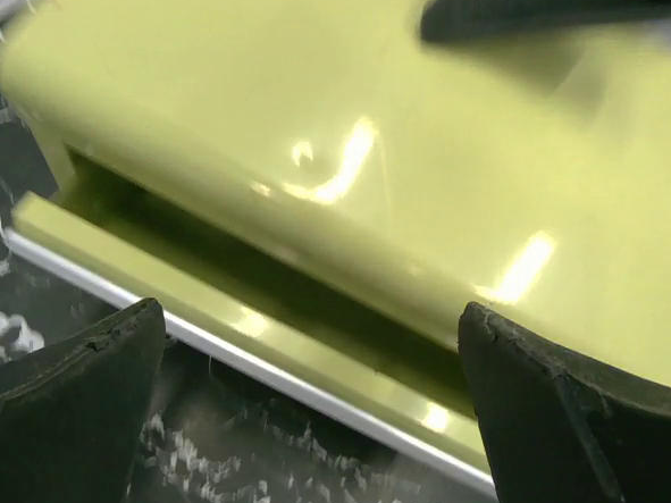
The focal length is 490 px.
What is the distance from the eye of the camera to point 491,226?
16.4cm

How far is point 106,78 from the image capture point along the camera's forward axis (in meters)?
0.149

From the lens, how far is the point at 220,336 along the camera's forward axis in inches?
6.85

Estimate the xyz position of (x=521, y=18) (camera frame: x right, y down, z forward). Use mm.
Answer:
(62, -78, 164)

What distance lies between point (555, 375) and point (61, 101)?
155mm

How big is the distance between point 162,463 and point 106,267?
6.11 inches

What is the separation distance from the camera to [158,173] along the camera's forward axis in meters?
0.158

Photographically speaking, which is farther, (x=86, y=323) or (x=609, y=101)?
(x=86, y=323)

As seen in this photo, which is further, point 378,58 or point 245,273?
point 245,273

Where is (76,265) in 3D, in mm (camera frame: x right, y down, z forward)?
(-92, 5, 170)

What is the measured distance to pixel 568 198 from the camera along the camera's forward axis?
172 millimetres

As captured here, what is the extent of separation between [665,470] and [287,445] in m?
0.257

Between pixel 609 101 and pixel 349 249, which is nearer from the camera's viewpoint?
pixel 349 249

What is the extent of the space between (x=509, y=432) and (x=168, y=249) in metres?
0.179

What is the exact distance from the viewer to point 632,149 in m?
0.182

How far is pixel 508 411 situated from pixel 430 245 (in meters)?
0.060

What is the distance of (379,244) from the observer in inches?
6.18

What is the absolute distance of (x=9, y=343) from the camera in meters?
0.273

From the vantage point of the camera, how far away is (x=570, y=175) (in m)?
0.174

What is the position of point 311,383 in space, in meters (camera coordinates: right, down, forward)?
(-0.009, 0.048, 0.179)

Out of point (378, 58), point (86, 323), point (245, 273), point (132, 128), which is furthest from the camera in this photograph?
point (86, 323)

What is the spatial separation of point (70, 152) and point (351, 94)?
10.3 cm

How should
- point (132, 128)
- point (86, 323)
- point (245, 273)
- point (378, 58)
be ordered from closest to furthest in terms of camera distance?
point (132, 128) → point (378, 58) → point (245, 273) → point (86, 323)
